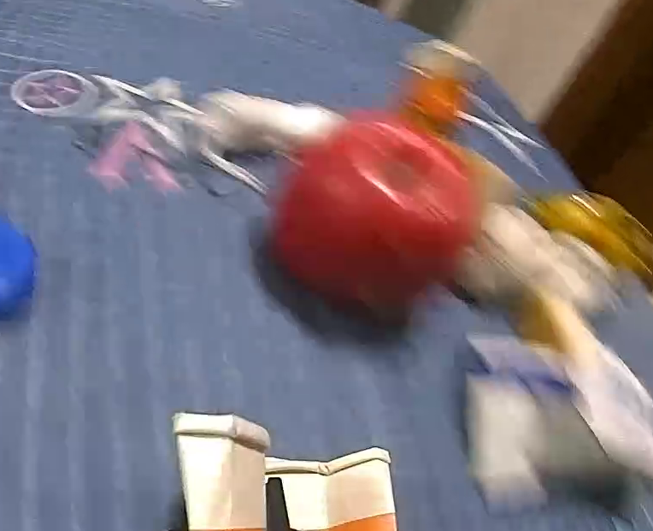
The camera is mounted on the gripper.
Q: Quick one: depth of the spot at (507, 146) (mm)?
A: Depth: 509 mm.
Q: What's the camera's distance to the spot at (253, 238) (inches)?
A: Roughly 9.0 in from the viewpoint.
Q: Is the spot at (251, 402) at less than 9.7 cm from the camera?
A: no
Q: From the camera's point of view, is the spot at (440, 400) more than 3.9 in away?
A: yes
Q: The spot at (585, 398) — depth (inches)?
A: The depth is 7.7 in.
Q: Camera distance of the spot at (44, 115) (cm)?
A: Depth: 22.8 cm.
